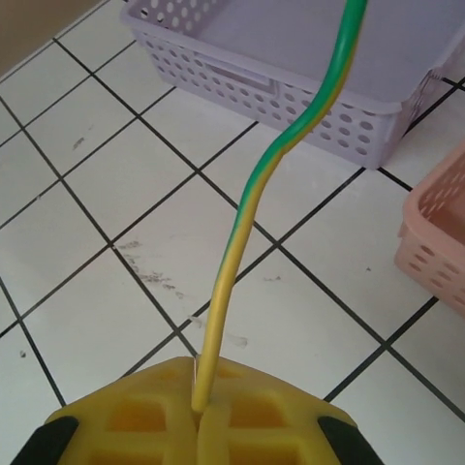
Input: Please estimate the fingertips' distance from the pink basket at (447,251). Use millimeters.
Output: 153 millimetres.
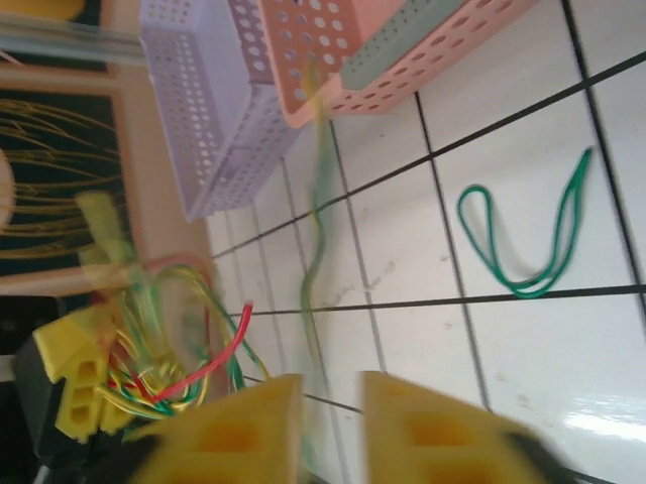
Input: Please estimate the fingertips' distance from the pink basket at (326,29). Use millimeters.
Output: 280 millimetres.
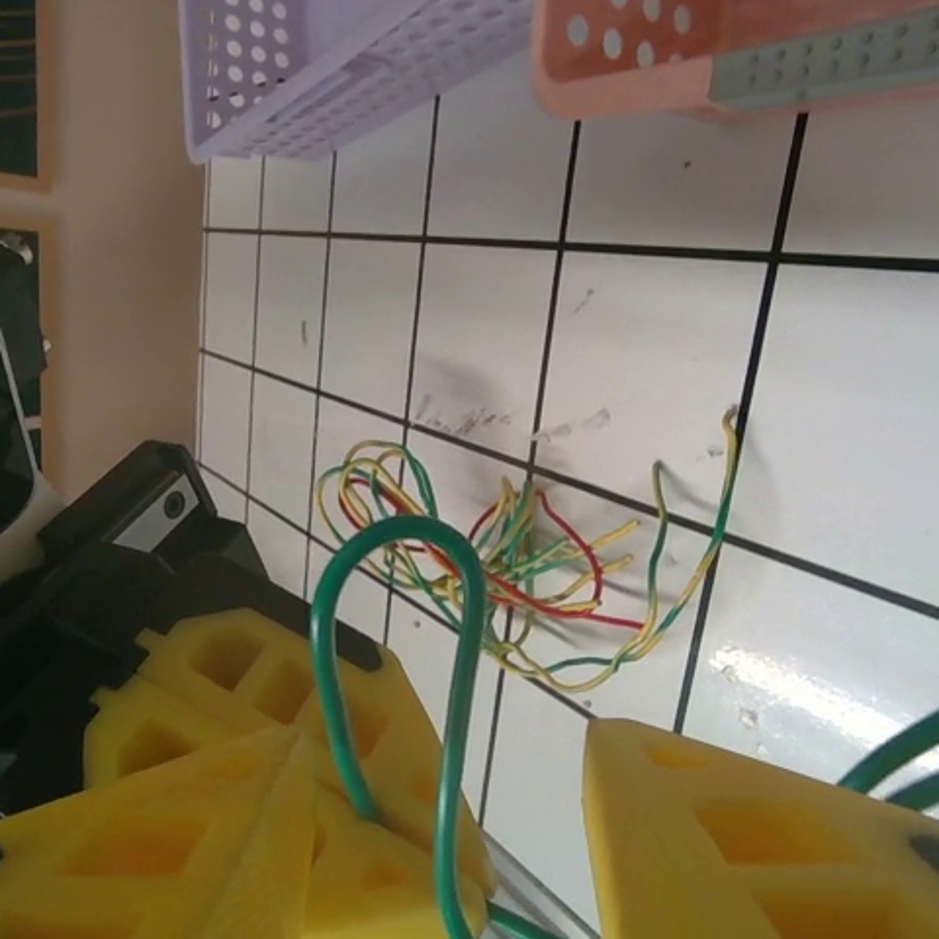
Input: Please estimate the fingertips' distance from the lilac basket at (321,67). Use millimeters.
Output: 318 millimetres.
